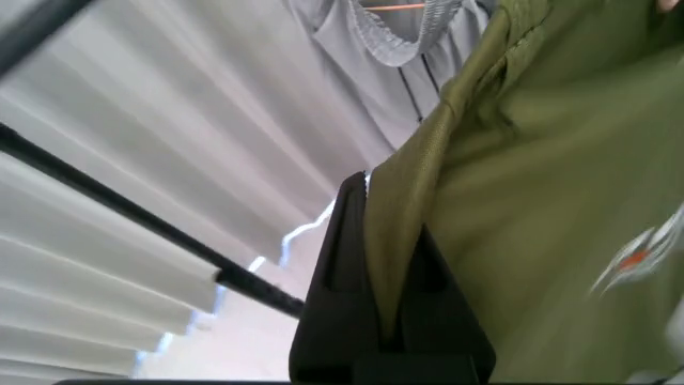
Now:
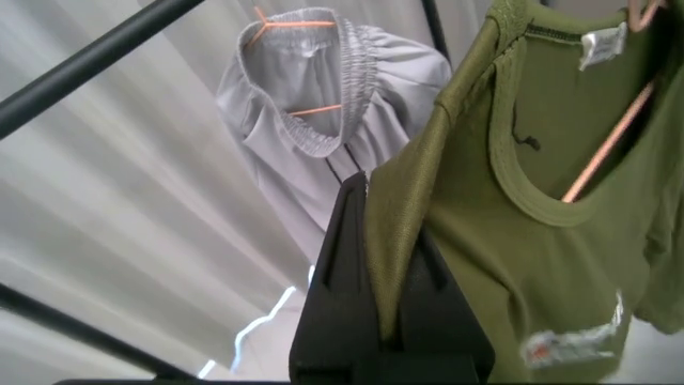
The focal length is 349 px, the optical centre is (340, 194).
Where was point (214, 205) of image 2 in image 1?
[269, 111]
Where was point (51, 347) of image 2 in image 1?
[127, 228]
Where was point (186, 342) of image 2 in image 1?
[239, 238]
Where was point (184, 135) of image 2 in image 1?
[241, 32]
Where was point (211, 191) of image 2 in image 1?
[266, 96]
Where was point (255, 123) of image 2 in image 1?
[327, 16]
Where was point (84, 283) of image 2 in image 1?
[150, 176]
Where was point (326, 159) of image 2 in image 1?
[399, 69]
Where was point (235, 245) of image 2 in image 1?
[288, 153]
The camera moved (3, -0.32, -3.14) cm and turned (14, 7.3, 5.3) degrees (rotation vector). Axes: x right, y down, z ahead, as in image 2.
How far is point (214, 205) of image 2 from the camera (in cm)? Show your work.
Match in image 1: (269, 111)
Lens distortion: small
With the camera's turn undone = (269, 111) rotated by (-14, -7.3, -5.3) degrees = (220, 205)
Parallax in x = 220 − 214 = 6 px, too small to triangulate
Estimated depth ≈ 116.1 cm
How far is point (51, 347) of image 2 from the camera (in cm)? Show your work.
Match in image 1: (127, 228)
Lens distortion: small
With the camera's turn undone = (127, 228) rotated by (-14, -7.3, -5.3) degrees = (52, 352)
Parallax in y = 352 − 347 = 5 px, too small to triangulate
Estimated depth ≈ 105.6 cm
